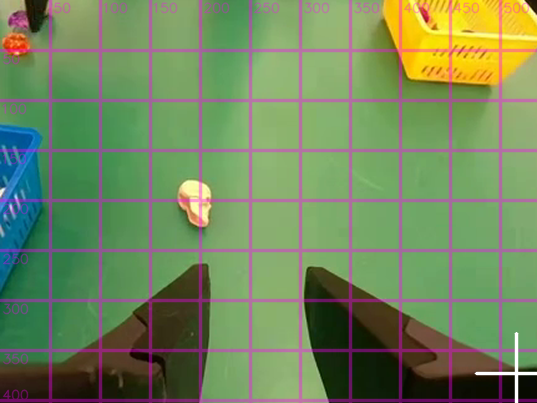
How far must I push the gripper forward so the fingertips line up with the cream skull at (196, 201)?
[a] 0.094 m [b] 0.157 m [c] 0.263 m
b
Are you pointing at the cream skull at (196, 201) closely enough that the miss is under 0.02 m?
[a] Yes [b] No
b
